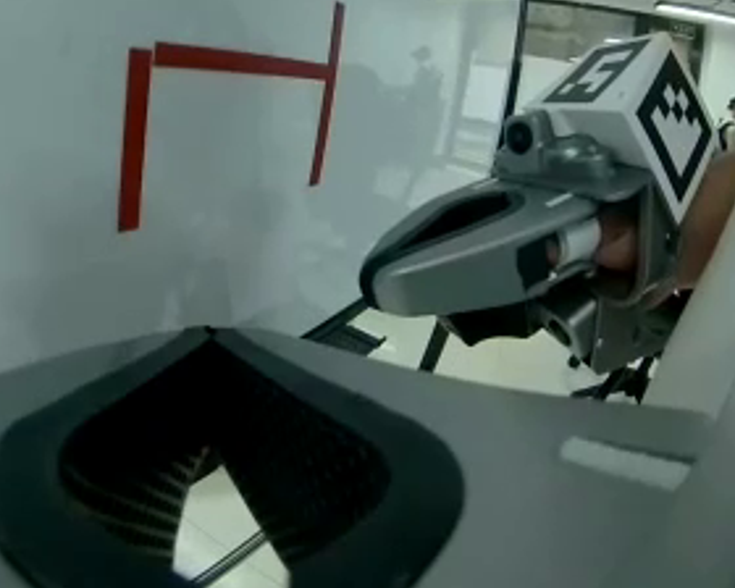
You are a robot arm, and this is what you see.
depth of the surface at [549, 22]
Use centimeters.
366.8 cm
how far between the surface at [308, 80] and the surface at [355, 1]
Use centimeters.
7.2 cm
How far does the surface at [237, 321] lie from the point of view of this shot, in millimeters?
257 mm
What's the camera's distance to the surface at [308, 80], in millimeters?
210 mm
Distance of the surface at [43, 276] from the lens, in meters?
0.123 m
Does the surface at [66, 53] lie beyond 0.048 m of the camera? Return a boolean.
true
